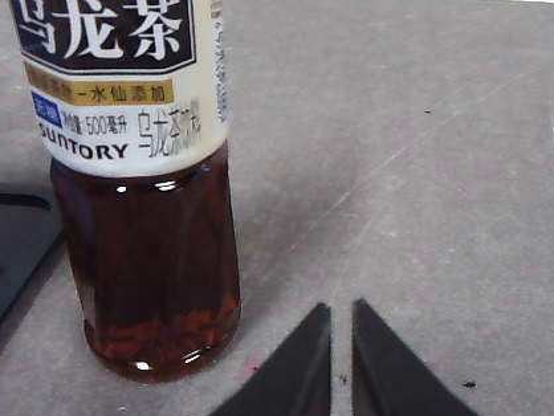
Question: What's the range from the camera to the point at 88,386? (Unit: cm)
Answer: Looks like 25.1 cm.

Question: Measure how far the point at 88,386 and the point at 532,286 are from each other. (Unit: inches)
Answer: It comes to 8.2 in.

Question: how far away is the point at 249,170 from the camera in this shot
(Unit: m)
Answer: Roughly 0.375 m from the viewpoint.

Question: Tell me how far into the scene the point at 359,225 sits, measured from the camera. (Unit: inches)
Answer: Estimated at 13.1 in.

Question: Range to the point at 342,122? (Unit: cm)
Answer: Depth: 42.6 cm.

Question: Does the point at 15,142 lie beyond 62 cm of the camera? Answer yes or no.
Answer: no

